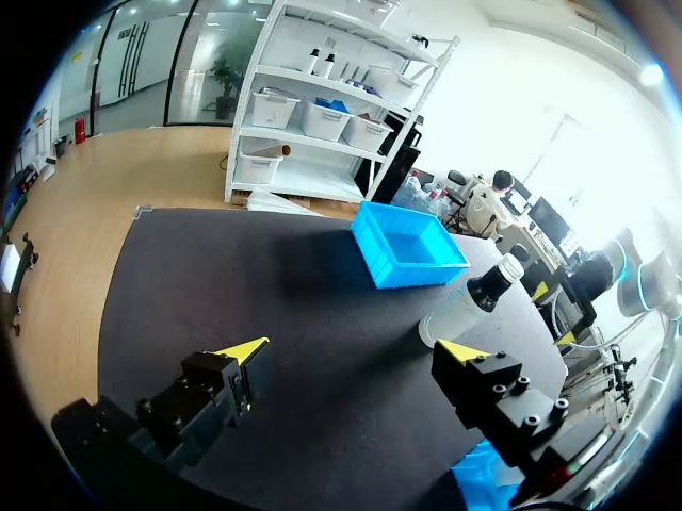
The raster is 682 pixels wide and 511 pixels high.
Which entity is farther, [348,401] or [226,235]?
[226,235]

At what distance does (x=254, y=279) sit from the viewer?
1.020 ft

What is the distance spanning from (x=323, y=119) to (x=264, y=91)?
463 mm

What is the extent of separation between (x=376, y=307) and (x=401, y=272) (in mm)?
74

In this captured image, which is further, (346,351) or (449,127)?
(449,127)

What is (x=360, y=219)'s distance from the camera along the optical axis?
0.44 metres

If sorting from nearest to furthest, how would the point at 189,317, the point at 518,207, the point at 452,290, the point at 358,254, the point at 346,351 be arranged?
the point at 189,317 → the point at 346,351 → the point at 358,254 → the point at 452,290 → the point at 518,207

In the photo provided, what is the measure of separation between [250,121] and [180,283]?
1352 millimetres

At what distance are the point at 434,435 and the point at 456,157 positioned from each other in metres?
2.66

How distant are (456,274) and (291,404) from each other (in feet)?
1.38

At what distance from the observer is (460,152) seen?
2.15 meters

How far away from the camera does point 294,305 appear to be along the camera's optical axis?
0.31 metres

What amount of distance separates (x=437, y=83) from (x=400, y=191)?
3.921 ft

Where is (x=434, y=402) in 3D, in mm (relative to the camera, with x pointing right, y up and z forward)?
(130, -224, 281)

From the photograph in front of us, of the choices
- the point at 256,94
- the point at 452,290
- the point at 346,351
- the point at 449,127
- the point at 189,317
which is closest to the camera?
the point at 189,317

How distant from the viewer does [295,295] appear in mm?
324

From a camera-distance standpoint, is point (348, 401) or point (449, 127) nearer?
point (348, 401)

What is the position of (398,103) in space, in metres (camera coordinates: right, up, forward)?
(0.324, 1.077, 1.252)

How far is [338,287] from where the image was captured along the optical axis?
0.37 meters

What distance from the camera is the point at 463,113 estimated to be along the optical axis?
1778mm

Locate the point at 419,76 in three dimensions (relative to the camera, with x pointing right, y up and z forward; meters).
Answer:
(0.548, 1.477, 1.289)

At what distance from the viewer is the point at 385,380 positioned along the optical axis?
284 mm

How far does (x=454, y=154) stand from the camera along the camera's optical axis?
2.17 metres
